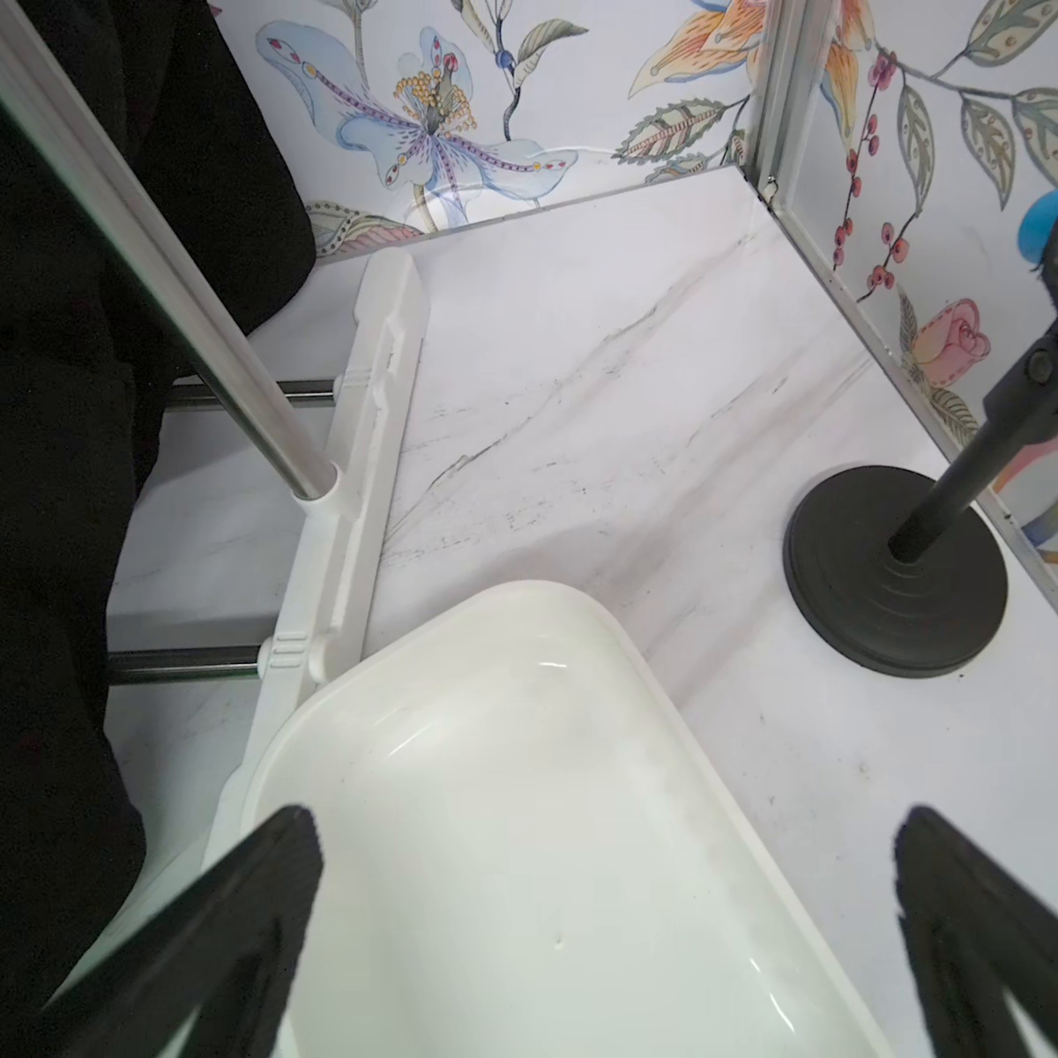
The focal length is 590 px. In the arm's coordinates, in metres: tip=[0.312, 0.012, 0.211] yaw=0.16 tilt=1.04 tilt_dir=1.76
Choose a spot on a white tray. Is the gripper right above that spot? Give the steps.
White tray: pixel (560, 905)
Going straight down, the gripper lands at: (622, 890)
Gap right in the picture ≈ -0.027 m
Gap up in the picture ≈ -0.006 m
Picture right, in the arm's axes = (cos(yaw), sin(yaw)) = (cos(0.16), sin(0.16)) = (0.987, 0.159)
Picture up, in the arm's axes = (-sin(yaw), cos(yaw)) = (-0.159, 0.987)
Move = gap right × picture right + gap up × picture up = -0.027 × (0.987, 0.159) + (-0.006) × (-0.159, 0.987) = (-0.026, -0.010) m
New position = tip + move = (0.312, 0.012) + (-0.026, -0.010) = (0.286, 0.002) m
Distance to move = √((-0.026)² + (-0.010)²) = 0.028 m
Lined up (within 0.02 m)? 0.028 ≥ 0.02, so no
